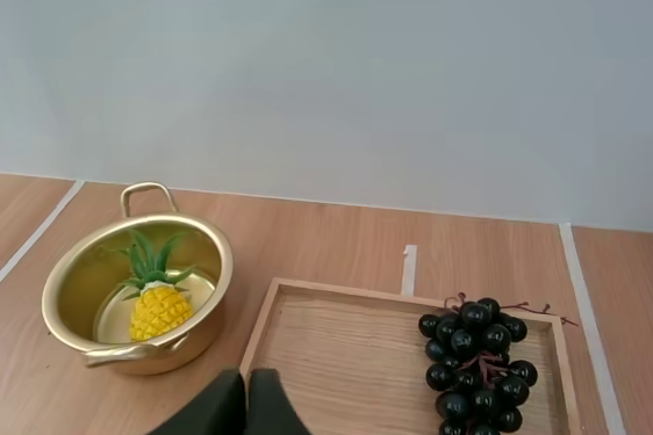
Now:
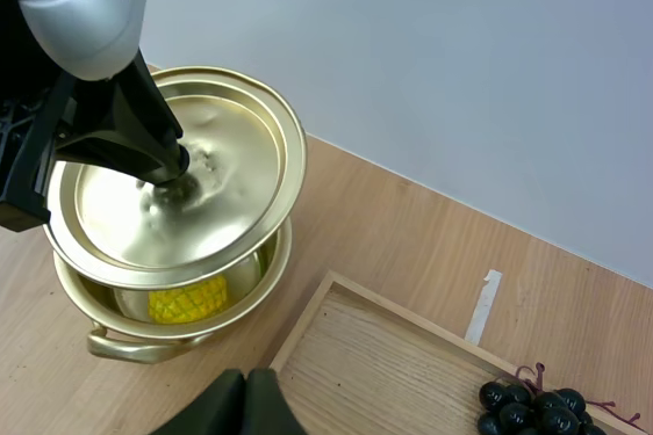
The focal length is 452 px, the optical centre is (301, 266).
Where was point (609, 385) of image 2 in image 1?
[526, 298]
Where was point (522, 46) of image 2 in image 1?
[354, 73]
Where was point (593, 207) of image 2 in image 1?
[460, 171]
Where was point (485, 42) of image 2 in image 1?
[329, 78]
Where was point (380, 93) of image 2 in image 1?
[275, 140]
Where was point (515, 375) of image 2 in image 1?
[444, 306]
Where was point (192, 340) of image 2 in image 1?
[170, 347]
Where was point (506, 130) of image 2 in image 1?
[373, 136]
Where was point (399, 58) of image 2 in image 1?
[277, 110]
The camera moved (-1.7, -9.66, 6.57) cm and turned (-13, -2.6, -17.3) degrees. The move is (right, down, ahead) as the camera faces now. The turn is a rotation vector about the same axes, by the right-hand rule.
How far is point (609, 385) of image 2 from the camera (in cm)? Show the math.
Match in image 1: (526, 298)
Lens distortion: small
Corrected for the turn = (526, 298) rotated by (13, 2.6, 17.3) degrees = (545, 266)
Parallax in y = 266 - 385 = -119 px
Pixels from centre = 266 - 266 = 0 px
Depth = (focal length × move down - pixels from centre × move ahead) / parallax = (452 × (-9.66) - 0 × 6.57) / (-119) = (-4366.32 - 0) / (-119) = -4366.32 / (-119) = 36.7 cm
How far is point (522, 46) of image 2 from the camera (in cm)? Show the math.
Match in image 1: (354, 73)
Lens distortion: small
Corrected for the turn = (354, 73) rotated by (13, 2.6, 17.3) degrees = (463, -32)
Parallax in y = -32 - 46 = -78 px
Pixels from centre = -32 - 266 = -298 px
Depth = (focal length × move down - pixels from centre × move ahead) / parallax = (452 × (-9.66) - (-298) × 6.57) / (-78) = (-4366.32 - (-1957.86)) / (-78) = -2408.46 / (-78) = 30.9 cm
